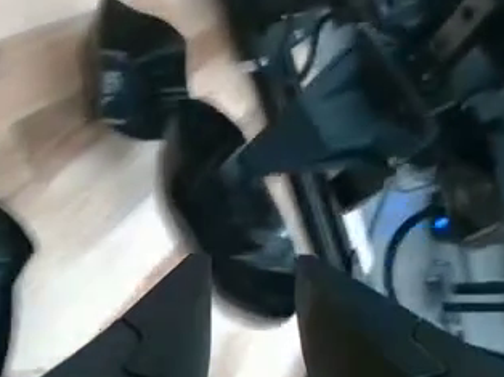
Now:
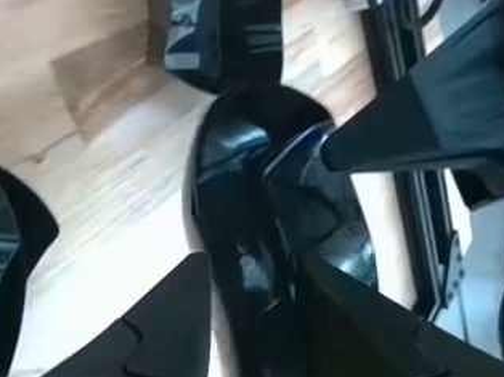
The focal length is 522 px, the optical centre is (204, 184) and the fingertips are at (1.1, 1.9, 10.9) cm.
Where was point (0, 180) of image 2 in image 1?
out of view
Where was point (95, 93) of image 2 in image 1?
[48, 147]
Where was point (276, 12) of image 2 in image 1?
[182, 77]
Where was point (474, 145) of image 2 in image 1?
[350, 145]
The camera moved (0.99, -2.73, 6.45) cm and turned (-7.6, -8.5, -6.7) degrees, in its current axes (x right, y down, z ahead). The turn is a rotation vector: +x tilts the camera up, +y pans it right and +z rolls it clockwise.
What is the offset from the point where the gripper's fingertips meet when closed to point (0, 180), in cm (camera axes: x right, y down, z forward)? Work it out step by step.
In image 1: out of view, so can't triangulate
Depth ≈ 17.5 cm
Right of the camera = (x − centre x) × depth ÷ focal length = (0 − 204) × 17.5 ÷ 522 = -6.8 cm
Down from the camera = (y − centre y) × depth ÷ focal length = (180 − 184) × 17.5 ÷ 522 = -0.1 cm
From the fingertips = (right, down, depth) − fingertips = (-6.8, -0.1, 17.5) − (1.1, 1.9, 10.9) = (-7.9, -2.0, 6.6) cm
Between the fingers? no
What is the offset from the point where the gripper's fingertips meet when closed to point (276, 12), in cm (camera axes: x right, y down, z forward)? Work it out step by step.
In image 1: (182, 77)
Lens distortion: small
Corrected for the turn = (182, 77) rotated by (7.6, 8.5, 6.7) degrees = (278, 4)
Disparity in y = 4 − 12 = -8 px, too small to triangulate
Depth ≈ 27.1 cm
Right of the camera = (x − centre x) × depth ÷ focal length = (276 − 204) × 27.1 ÷ 522 = 3.7 cm
Down from the camera = (y − centre y) × depth ÷ focal length = (12 − 184) × 27.1 ÷ 522 = -8.9 cm
From the fingertips = (right, down, depth) − fingertips = (3.7, -8.9, 27.1) − (1.1, 1.9, 10.9) = (2.6, -10.8, 16.2) cm
Between the fingers? no
